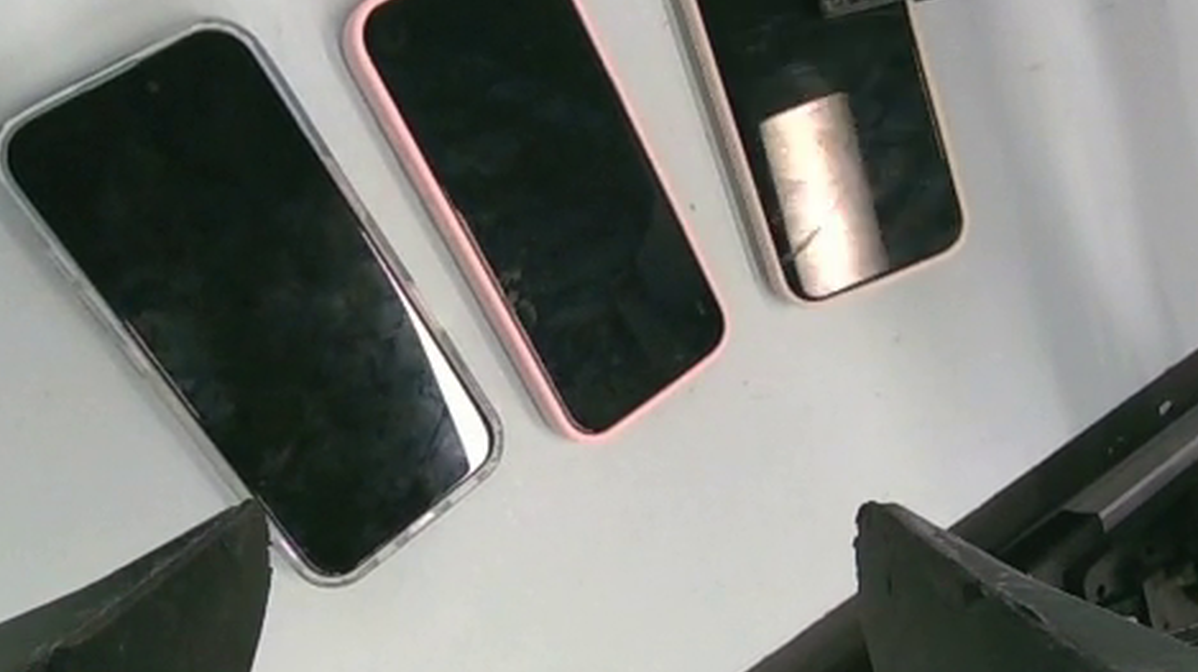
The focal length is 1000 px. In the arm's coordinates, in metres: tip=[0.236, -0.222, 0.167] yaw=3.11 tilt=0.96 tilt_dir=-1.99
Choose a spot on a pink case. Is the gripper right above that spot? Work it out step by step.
Pink case: at (450, 226)
Spot straight below the gripper: (314, 466)
Offset right in the image ≈ 0.040 m
Offset up in the image ≈ 0.069 m
Image right, in the arm's axes = (cos(yaw), sin(yaw)) = (cos(3.11), sin(3.11)) = (-1.000, 0.032)
Image up, in the arm's axes = (-sin(yaw), cos(yaw)) = (-0.032, -1.000)
Move = offset right × image right + offset up × image up = 0.040 × (-1.000, 0.032) + 0.069 × (-0.032, -1.000) = (-0.042, -0.068) m
New position = tip + move = (0.236, -0.222) + (-0.042, -0.068) = (0.194, -0.290) m
Distance to move = √((-0.042)² + (-0.068)²) = 0.080 m
Lined up (within 0.02 m)? 0.080 ≥ 0.02, so no
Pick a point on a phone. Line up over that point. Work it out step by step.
Phone: at (180, 185)
Spot straight below the gripper: (314, 466)
Offset right in the image ≈ -0.035 m
Offset up in the image ≈ 0.076 m
Image right, in the arm's axes = (cos(yaw), sin(yaw)) = (cos(3.11), sin(3.11)) = (-1.000, 0.032)
Image up, in the arm's axes = (-sin(yaw), cos(yaw)) = (-0.032, -1.000)
Move = offset right × image right + offset up × image up = -0.035 × (-1.000, 0.032) + 0.076 × (-0.032, -1.000) = (0.033, -0.077) m
New position = tip + move = (0.236, -0.222) + (0.033, -0.077) = (0.269, -0.299) m
Distance to move = √(0.033² + (-0.077)²) = 0.084 m
Lined up before the move (within 0.02 m)? 0.084 ≥ 0.02, so no
